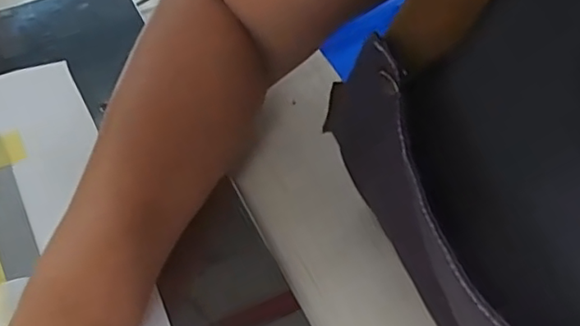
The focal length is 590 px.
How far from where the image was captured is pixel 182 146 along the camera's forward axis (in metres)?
0.302

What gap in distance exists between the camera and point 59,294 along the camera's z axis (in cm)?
25.3

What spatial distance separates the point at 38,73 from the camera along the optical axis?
0.399 metres

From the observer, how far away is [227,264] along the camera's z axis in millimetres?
414

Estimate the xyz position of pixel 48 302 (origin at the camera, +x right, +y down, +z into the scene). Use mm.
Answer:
(-107, 62, 250)

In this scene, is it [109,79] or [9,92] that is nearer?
[9,92]

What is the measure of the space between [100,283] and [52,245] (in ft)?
0.112

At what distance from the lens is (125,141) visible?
29.5cm

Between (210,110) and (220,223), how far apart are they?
0.395ft

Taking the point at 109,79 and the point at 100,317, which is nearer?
the point at 100,317

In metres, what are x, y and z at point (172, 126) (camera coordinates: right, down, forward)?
(-0.061, -0.019, 0.301)

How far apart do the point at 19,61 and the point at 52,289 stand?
26.2 cm

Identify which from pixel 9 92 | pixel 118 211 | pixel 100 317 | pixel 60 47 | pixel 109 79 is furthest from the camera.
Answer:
pixel 109 79

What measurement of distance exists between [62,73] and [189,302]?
0.601ft

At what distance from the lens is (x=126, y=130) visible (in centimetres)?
30.1

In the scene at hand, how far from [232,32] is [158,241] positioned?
0.128 meters

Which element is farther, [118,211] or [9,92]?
[9,92]

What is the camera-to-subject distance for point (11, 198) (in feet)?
1.154

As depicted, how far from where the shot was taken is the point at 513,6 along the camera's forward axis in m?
0.220

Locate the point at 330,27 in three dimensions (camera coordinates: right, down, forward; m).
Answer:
(0.023, -0.080, 0.359)

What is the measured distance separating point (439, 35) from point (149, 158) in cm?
14.6

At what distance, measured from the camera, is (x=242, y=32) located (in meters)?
0.342

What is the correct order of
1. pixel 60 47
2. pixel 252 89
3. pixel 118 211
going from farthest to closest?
pixel 60 47 > pixel 252 89 > pixel 118 211
